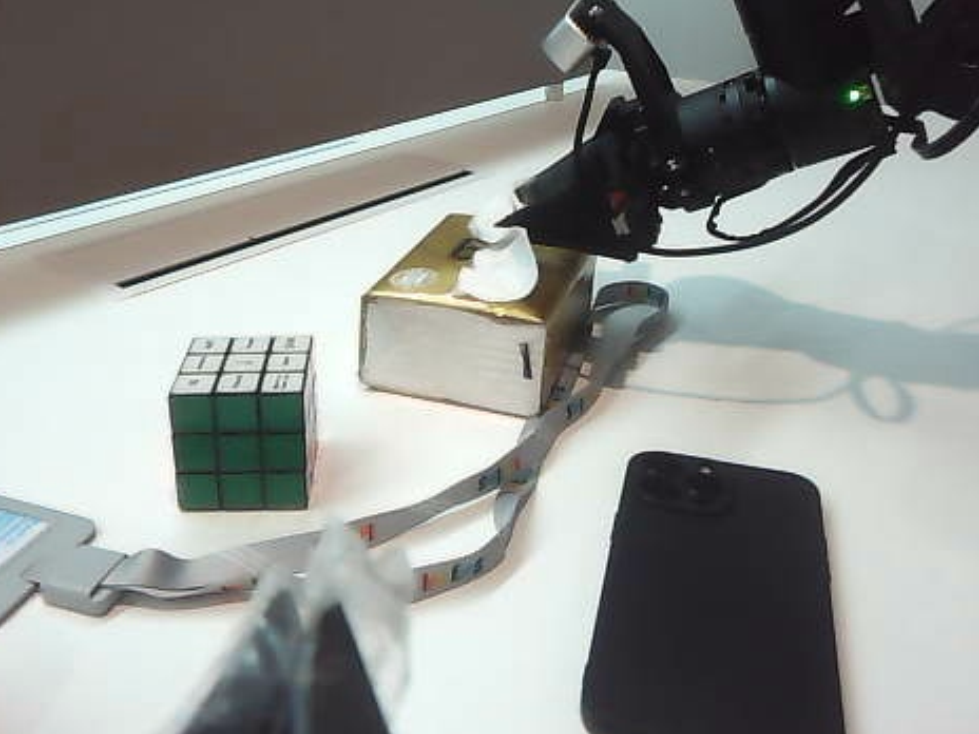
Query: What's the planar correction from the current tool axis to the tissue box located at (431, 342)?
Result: 24 mm to the right and 200 mm down.
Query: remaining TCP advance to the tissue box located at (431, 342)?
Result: 341 mm.
